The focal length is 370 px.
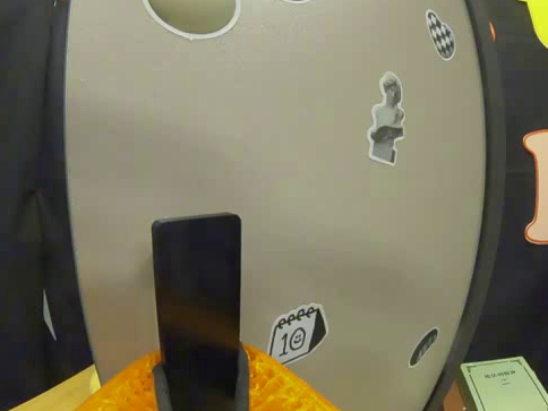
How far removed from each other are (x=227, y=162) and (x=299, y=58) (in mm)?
76

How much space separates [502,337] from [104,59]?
38.71 inches

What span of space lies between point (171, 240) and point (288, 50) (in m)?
0.123

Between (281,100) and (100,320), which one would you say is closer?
(100,320)

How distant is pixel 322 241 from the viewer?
194 millimetres

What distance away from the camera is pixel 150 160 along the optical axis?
0.133 meters

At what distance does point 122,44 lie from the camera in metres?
0.120

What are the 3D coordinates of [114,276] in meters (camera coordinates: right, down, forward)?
(-0.060, 0.032, 0.126)

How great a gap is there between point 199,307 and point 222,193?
0.057 m

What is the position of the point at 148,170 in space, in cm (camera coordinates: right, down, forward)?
(-4.8, -1.5, 13.3)

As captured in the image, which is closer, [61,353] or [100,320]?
[100,320]

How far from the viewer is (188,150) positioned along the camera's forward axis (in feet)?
0.469

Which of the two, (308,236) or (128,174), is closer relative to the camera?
(128,174)

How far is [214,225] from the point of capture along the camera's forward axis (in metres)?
0.120

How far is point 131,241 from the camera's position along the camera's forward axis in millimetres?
130

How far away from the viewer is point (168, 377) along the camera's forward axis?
11.7 centimetres

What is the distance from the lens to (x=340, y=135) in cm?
19.3

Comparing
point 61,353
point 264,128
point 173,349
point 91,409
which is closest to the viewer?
point 91,409

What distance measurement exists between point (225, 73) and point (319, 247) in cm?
11.1

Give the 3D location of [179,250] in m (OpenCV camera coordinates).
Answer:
(-0.031, 0.017, 0.115)

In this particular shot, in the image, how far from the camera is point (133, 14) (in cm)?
12.0

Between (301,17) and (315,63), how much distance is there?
31mm

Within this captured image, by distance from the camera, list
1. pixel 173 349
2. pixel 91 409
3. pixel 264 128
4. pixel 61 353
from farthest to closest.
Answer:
pixel 61 353
pixel 264 128
pixel 173 349
pixel 91 409
